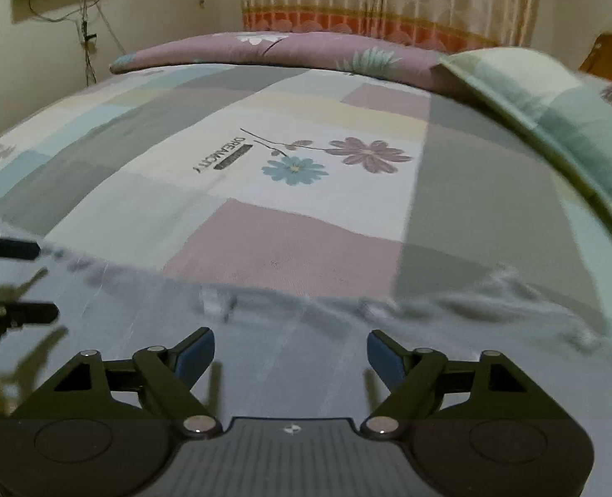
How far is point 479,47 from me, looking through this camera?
I'd say 162.6 cm.
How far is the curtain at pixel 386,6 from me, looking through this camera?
I'd say 168.5 cm.
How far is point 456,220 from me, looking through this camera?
I'd say 29.0 cm.
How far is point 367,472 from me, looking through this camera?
I'd say 4.1 cm.
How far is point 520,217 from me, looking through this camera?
I'd say 30.5 cm.
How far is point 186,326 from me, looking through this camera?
I'd say 18.1 cm.
